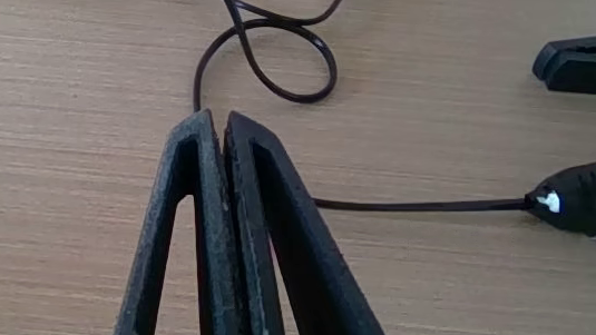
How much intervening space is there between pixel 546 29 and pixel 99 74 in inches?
11.31

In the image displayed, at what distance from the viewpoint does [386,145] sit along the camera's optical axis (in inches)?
15.32

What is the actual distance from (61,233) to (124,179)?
43mm

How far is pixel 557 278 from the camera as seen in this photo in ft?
1.16

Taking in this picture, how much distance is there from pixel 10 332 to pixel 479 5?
0.36 metres

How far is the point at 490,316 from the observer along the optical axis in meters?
0.33

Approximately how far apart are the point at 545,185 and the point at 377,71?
0.11 meters

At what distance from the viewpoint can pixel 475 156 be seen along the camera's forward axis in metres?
0.40

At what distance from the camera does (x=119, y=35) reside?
40.2 cm

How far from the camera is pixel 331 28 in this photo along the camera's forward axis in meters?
0.45

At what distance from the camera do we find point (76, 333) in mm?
273

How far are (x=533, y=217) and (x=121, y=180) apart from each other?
0.658 ft

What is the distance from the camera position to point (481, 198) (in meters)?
0.38

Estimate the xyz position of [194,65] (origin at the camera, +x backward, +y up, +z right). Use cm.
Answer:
(-39.9, 5.7, -5.9)

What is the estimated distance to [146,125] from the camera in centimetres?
36.0

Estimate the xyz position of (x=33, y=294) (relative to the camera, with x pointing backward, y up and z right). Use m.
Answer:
(-0.280, -0.052, -0.108)

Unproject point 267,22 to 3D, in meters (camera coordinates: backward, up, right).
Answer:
(-0.432, 0.086, -0.019)

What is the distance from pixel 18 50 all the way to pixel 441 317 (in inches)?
10.02
